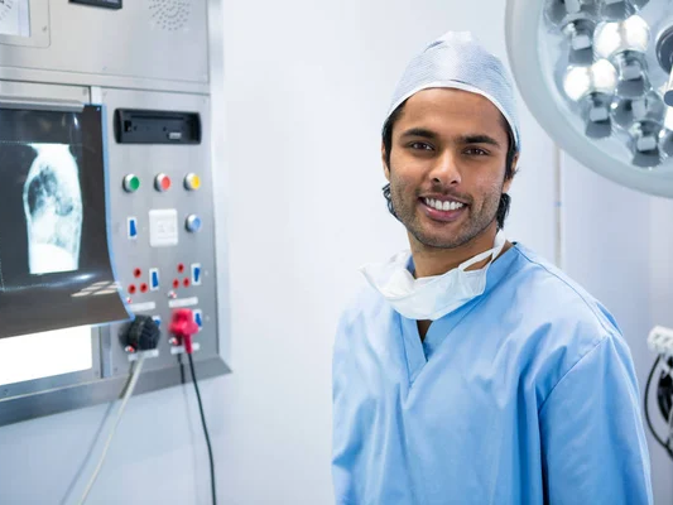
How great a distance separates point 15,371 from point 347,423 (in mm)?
676

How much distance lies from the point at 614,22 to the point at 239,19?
3.42ft

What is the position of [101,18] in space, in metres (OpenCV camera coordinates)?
(-0.49, -0.49, 1.37)

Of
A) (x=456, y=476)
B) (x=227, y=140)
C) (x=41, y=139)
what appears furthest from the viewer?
(x=227, y=140)

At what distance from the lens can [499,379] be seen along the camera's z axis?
1.02 metres

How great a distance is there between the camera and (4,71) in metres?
1.26

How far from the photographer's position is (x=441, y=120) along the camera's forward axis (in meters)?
1.08

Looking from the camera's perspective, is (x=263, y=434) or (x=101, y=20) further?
(x=263, y=434)

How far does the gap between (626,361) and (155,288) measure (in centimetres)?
99

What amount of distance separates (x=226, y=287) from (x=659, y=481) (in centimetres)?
188

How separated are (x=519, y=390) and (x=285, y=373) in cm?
86

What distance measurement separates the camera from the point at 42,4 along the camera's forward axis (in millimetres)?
1293

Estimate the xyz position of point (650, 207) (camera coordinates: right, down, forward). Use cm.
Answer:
(118, -17, 245)

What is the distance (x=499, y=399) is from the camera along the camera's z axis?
1003mm

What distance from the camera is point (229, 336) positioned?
1.62 m

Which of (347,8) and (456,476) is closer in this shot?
(456,476)

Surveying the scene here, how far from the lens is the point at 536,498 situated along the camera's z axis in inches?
39.4

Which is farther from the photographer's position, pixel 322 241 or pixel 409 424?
pixel 322 241

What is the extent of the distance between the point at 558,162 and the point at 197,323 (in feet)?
4.86

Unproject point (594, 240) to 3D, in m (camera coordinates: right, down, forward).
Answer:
(0.96, -0.04, 2.43)

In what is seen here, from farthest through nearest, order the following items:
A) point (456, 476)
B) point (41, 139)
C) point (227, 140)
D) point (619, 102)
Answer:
point (227, 140)
point (41, 139)
point (456, 476)
point (619, 102)

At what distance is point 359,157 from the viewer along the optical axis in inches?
73.2

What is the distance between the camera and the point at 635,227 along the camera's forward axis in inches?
96.9
